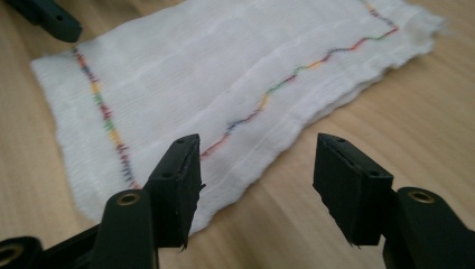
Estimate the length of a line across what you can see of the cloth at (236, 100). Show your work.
Actual size ≈ 28.9 cm
Edge pixels: (64, 161), (441, 28)
Apparent size = √((441 − 64)² + (161 − 28)²) = 400 px
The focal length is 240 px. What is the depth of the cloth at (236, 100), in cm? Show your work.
Depth = focal length × actual size / apparent size = 240 × 28.9 / 400 = 17.3 cm
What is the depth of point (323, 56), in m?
0.179
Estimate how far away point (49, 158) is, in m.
0.137
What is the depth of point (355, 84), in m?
0.167
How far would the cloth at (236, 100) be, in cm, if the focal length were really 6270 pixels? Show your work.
Depth = focal length × actual size / apparent size = 6270 × 28.9 / 400 = 453.0 cm
